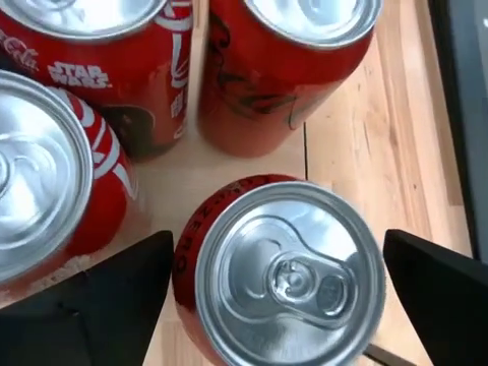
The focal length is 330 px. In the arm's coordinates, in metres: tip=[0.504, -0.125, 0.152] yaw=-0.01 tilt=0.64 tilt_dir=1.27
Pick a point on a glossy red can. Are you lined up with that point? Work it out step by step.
Glossy red can: pixel (280, 273)
Spot straight below the gripper: (284, 240)
Offset right in the image ≈ -0.008 m
Offset up in the image ≈ -0.010 m
Image right, in the arm's axes = (cos(yaw), sin(yaw)) = (cos(-0.01), sin(-0.01)) = (1.000, -0.010)
Image up, in the arm's axes = (-sin(yaw), cos(yaw)) = (0.010, 1.000)
Move = offset right · image right + offset up · image up = -0.008 · (1.000, -0.010) + (-0.010) · (0.010, 1.000) = (-0.008, -0.010) m
New position = tip + move = (0.504, -0.125) + (-0.008, -0.010) = (0.496, -0.135) m
Length of the move = √((-0.008)² + (-0.010)²) = 0.013 m
Lined up (within 0.02 m)? 0.013 < 0.02, so yes
